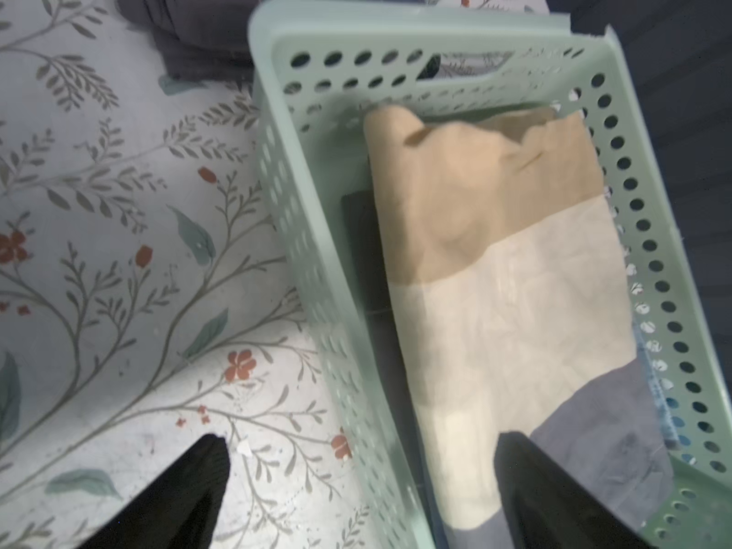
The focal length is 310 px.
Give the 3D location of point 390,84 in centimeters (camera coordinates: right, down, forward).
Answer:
(1.3, -9.3, 16.0)

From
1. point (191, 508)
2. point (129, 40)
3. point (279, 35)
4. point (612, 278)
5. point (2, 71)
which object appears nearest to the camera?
point (191, 508)

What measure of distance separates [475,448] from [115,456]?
0.523ft

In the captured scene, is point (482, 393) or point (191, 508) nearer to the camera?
point (191, 508)

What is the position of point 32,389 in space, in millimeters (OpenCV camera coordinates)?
(-137, 44, 122)

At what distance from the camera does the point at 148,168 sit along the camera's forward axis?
15.0 cm

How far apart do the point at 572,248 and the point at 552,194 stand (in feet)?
0.123

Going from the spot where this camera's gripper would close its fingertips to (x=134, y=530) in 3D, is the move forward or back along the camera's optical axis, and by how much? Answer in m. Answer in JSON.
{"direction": "back", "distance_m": 0.036}

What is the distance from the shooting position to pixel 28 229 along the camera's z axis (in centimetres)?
12.7

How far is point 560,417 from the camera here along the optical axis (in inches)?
8.05

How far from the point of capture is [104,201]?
0.140m

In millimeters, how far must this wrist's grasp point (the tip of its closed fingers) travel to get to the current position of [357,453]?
79

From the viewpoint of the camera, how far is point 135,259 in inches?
5.64

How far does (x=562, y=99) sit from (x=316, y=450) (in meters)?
0.294

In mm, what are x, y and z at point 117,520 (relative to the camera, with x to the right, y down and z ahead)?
(-50, 47, 61)

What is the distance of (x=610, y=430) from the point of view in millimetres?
216

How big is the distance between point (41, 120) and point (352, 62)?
0.463 feet

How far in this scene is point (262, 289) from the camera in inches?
6.59

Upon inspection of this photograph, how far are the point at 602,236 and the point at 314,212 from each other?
0.720 feet

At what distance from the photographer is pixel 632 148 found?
22.1cm

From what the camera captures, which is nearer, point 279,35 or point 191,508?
point 191,508

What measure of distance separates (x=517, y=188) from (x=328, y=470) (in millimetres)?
192

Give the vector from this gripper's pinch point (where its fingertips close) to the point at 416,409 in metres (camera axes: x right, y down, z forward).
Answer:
(0.024, 0.006, 0.041)

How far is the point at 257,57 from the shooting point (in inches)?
3.95

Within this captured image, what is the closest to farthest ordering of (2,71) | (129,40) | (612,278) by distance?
(2,71) < (129,40) < (612,278)

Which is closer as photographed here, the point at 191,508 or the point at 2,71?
the point at 191,508

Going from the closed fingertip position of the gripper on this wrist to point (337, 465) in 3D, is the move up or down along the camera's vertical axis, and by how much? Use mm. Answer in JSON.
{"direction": "down", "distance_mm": 51}
